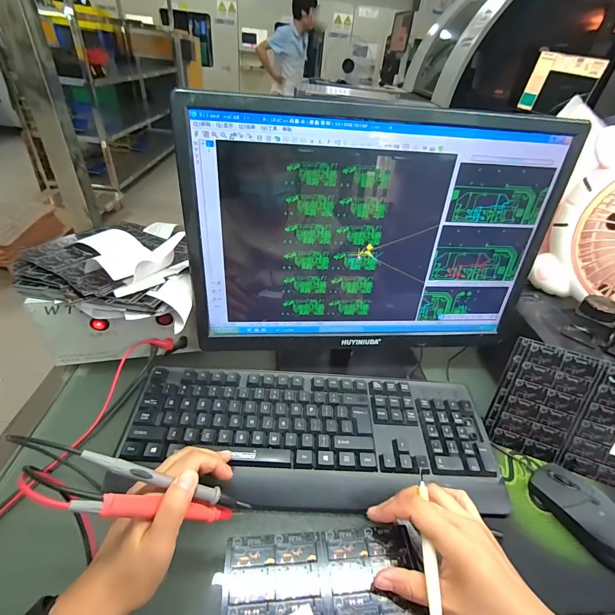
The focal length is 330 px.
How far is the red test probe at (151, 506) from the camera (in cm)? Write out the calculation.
Edges: (68, 503), (231, 509)
Actual size ~ 12.6 cm
Size in pixels = sqrt((231 - 68)**2 + (509 - 503)**2) = 163 px
Distance from the camera = focal length * actual size / size in pixels = 330 * 12.6 / 163 = 25.5 cm
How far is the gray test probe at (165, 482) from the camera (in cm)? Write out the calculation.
Edges: (80, 457), (250, 506)
Actual size ~ 14.3 cm
Size in pixels = sqrt((250 - 80)**2 + (506 - 457)**2) = 177 px
Distance from the camera = focal length * actual size / size in pixels = 330 * 14.3 / 177 = 26.7 cm
